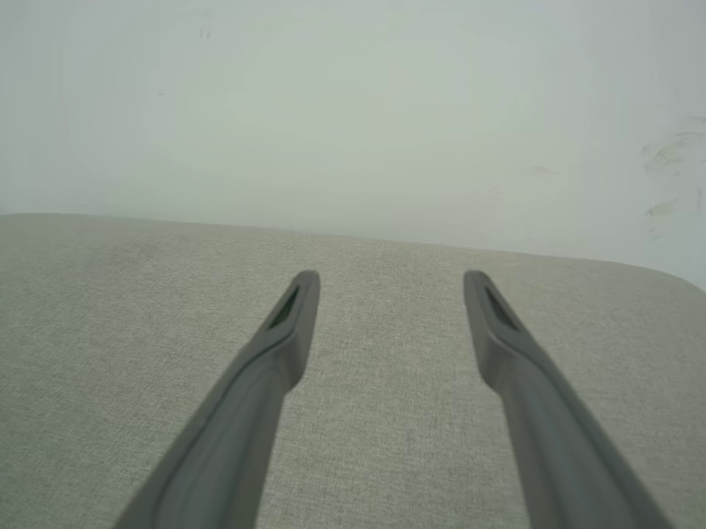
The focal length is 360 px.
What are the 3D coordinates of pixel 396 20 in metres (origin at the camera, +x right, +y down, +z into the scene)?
(0.062, -0.356, 0.509)

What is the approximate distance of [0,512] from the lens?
21.0 cm

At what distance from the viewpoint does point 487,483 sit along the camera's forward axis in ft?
0.677

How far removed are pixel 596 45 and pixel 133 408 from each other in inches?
26.47

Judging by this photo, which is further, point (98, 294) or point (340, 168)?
point (340, 168)

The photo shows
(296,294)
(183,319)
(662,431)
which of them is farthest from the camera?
(183,319)

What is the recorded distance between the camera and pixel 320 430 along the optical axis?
0.785 feet

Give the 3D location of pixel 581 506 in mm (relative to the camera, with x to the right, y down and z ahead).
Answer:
(33, 36, 49)

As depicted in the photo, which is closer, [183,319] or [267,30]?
[183,319]

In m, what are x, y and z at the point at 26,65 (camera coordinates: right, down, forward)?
(-0.601, -0.365, 0.675)

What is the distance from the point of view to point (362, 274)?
0.398 metres

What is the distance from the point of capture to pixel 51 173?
786 millimetres

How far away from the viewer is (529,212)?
0.596 metres

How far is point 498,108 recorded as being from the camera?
0.530 m

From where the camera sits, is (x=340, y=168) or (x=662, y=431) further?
(x=340, y=168)

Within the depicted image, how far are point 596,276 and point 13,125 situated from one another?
3.520ft

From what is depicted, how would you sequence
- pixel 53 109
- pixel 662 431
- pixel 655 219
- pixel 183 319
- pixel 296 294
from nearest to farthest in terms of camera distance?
1. pixel 296 294
2. pixel 662 431
3. pixel 183 319
4. pixel 655 219
5. pixel 53 109

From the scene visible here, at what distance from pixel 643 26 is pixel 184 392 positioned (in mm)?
687

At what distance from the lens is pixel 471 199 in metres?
0.608

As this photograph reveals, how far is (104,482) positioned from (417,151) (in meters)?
0.550

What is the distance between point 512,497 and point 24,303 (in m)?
0.454

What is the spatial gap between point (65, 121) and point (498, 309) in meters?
0.905

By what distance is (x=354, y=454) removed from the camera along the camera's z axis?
22.5 centimetres
